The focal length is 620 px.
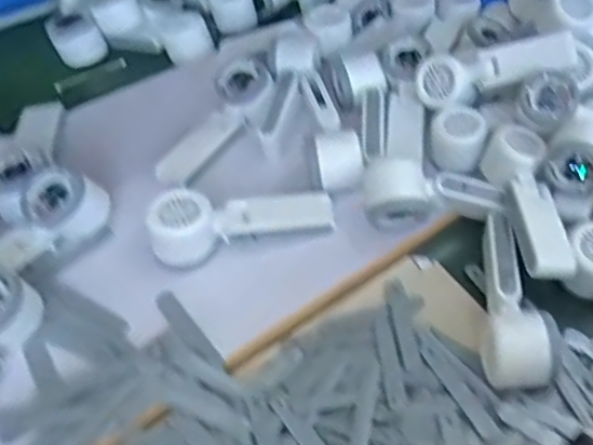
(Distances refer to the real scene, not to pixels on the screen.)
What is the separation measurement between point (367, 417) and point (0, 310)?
0.30 m

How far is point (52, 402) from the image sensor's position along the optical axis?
0.55 meters

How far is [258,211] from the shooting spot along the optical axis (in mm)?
611

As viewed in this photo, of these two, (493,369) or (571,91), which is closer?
(493,369)

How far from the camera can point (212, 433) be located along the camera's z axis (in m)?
0.51

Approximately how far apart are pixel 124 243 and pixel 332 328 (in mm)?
221

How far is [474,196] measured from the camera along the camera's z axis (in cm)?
57.4

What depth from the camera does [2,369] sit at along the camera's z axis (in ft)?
1.87

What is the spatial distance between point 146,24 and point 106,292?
1.350ft

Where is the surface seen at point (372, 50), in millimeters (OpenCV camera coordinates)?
(88, -198, 700)

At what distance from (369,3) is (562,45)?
26.6cm

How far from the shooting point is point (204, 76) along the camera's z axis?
79.2 centimetres

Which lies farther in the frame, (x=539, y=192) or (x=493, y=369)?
(x=539, y=192)

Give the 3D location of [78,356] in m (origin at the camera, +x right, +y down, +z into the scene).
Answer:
(-0.170, 0.107, 0.567)

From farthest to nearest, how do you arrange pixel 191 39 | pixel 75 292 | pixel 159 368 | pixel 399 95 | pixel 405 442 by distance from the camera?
pixel 191 39, pixel 399 95, pixel 75 292, pixel 159 368, pixel 405 442

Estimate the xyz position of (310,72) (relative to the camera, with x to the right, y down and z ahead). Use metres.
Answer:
(0.019, -0.173, 0.717)

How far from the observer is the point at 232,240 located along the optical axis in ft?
1.98

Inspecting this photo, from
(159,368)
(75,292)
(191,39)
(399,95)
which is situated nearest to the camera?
(159,368)

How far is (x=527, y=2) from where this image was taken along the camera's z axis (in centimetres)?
69.3

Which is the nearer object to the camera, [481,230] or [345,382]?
[345,382]

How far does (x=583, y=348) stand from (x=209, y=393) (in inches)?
12.24

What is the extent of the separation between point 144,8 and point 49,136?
0.24m

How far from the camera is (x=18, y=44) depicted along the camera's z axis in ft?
3.06
